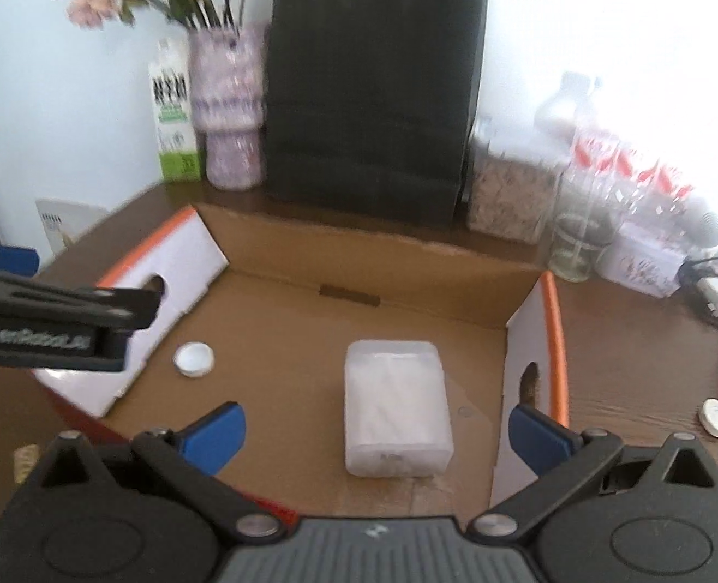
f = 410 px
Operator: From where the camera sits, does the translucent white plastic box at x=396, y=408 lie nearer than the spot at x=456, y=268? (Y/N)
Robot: Y
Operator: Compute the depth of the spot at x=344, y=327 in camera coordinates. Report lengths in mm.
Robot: Looks like 346mm.
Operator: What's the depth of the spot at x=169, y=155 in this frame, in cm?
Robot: Somewhere near 58.1cm.
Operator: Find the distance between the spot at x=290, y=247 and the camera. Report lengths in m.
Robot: It's about 0.366m away.
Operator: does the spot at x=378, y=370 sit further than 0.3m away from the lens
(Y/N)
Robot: N
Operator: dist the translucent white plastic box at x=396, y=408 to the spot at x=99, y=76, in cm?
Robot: Roughly 88.8cm in a straight line.
